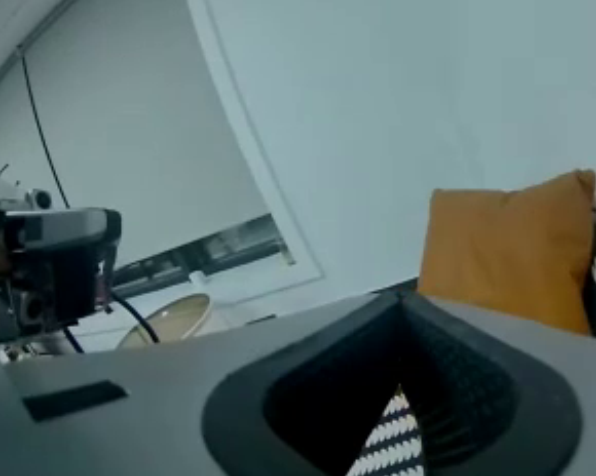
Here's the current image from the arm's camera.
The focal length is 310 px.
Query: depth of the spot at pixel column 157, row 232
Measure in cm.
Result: ~194.0 cm
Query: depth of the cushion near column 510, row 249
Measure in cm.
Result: ~42.9 cm
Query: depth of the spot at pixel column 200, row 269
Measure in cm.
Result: ~206.6 cm
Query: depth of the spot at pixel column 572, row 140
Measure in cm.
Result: ~37.0 cm
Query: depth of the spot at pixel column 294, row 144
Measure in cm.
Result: ~135.7 cm
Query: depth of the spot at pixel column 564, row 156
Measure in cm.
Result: ~41.7 cm
